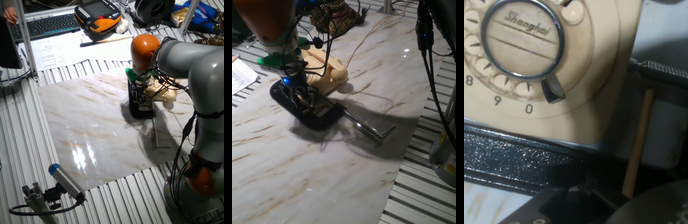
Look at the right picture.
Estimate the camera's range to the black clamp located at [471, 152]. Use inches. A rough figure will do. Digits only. 9
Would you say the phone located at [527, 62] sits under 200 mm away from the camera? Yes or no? yes
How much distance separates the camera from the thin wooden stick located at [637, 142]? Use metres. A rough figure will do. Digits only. 0.24
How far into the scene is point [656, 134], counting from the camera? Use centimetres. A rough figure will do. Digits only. 25
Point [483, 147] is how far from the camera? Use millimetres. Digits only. 225
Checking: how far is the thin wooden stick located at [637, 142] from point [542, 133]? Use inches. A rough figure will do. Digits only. 3
